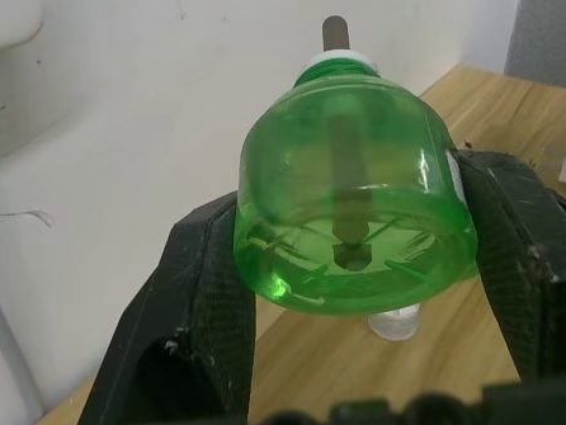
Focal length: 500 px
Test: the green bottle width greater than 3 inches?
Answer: nope
